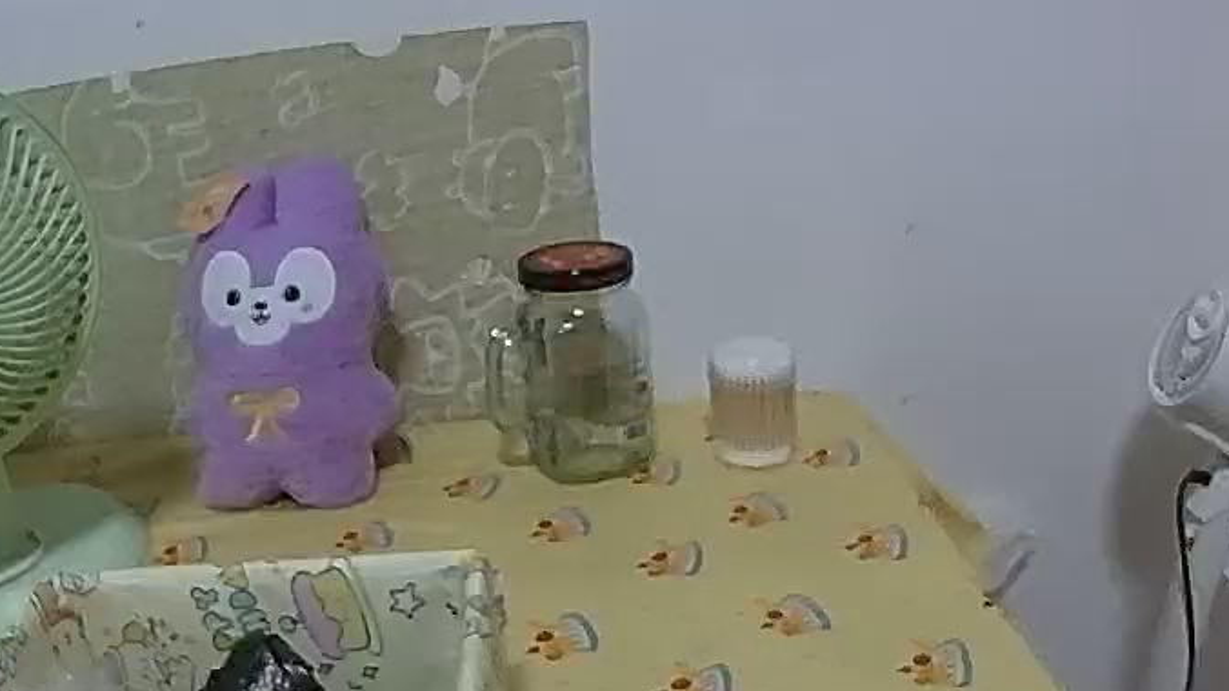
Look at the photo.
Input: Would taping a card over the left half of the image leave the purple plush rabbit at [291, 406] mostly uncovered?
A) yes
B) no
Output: B
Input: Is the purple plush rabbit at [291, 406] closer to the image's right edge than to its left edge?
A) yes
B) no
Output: B
